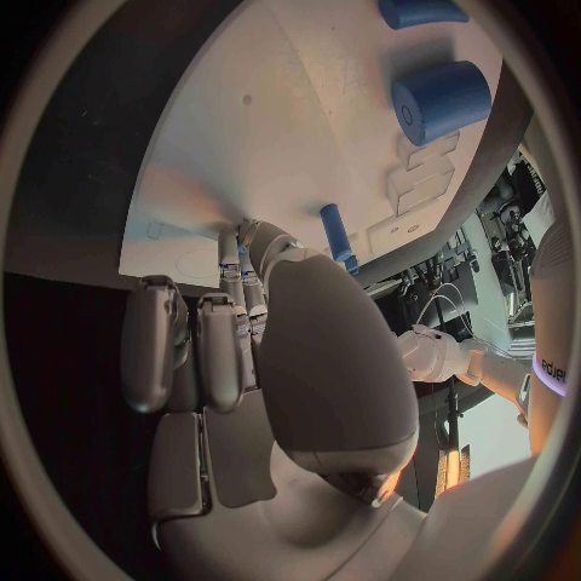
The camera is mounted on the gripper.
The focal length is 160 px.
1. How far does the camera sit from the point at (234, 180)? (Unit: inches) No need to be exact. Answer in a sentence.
Its depth is about 4 inches.
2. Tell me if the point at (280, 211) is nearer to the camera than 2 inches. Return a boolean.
False
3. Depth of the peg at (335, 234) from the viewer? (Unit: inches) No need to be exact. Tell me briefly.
Maybe 5 inches.
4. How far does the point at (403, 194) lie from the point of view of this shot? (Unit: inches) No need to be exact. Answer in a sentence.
It's roughly 4 inches from the lens.
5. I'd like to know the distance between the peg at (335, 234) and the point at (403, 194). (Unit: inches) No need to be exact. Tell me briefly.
Just about 3 inches.
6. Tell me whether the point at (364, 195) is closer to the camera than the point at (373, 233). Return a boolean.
True
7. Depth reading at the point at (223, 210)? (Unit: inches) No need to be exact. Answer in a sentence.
Its depth is about 5 inches.
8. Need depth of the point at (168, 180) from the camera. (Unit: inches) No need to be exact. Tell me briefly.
Around 3 inches.
